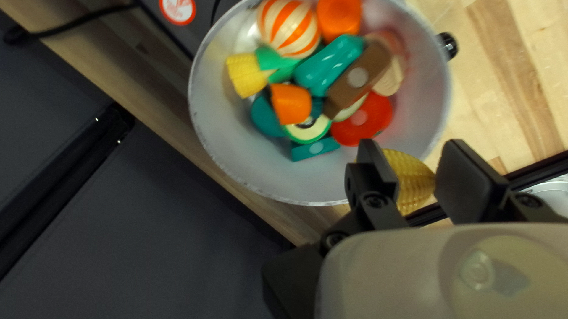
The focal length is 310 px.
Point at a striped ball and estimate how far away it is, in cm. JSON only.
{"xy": [289, 27], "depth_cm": 23.0}
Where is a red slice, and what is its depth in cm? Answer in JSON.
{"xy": [365, 121], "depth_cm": 28.5}
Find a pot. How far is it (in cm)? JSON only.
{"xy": [237, 151], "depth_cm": 28.7}
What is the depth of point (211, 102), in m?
0.26
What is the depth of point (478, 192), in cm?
12.2
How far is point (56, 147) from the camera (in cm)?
40.8
